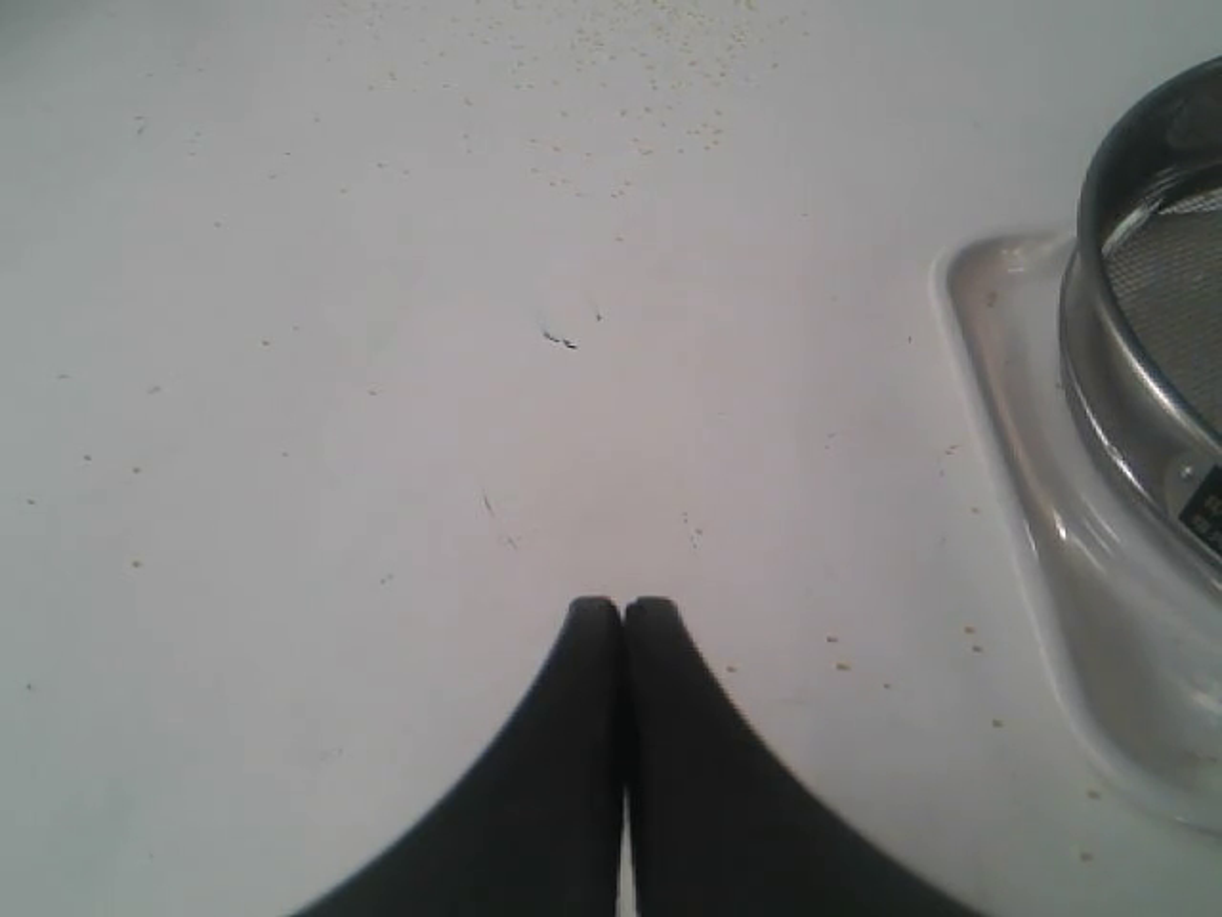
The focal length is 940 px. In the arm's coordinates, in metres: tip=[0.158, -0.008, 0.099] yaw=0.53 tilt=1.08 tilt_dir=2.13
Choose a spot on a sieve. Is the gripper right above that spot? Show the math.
Sieve: pixel (1142, 276)
Spot straight below the gripper: (640, 900)
Error right in the picture ≈ 0.160 m
Error up in the picture ≈ 0.174 m
Picture right, in the arm's axes = (cos(yaw), sin(yaw)) = (cos(0.53), sin(0.53)) = (0.863, 0.506)
Picture up, in the arm's axes = (-sin(yaw), cos(yaw)) = (-0.506, 0.863)
Move = error right · picture right + error up · picture up = 0.160 · (0.863, 0.506) + 0.174 · (-0.506, 0.863) = (0.050, 0.231) m
Target = tip + move = (0.158, -0.008) + (0.050, 0.231) = (0.208, 0.223) m
Length of the move = √(0.050² + 0.231²) = 0.236 m
Lined up (within 0.02 m)? 0.236 ≥ 0.02, so no
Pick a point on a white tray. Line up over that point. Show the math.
White tray: pixel (1127, 612)
Spot straight below the gripper: (640, 900)
Error right in the picture ≈ 0.119 m
Error up in the picture ≈ 0.061 m
Picture right, in the arm's axes = (cos(yaw), sin(yaw)) = (cos(0.53), sin(0.53)) = (0.863, 0.506)
Picture up, in the arm's axes = (-sin(yaw), cos(yaw)) = (-0.506, 0.863)
Move = error right · picture right + error up · picture up = 0.119 · (0.863, 0.506) + 0.061 · (-0.506, 0.863) = (0.072, 0.113) m
Target = tip + move = (0.158, -0.008) + (0.072, 0.113) = (0.230, 0.105) m
Length of the move = √(0.072² + 0.113²) = 0.134 m
Already lined up (within 0.02 m)? 0.134 ≥ 0.02, so no
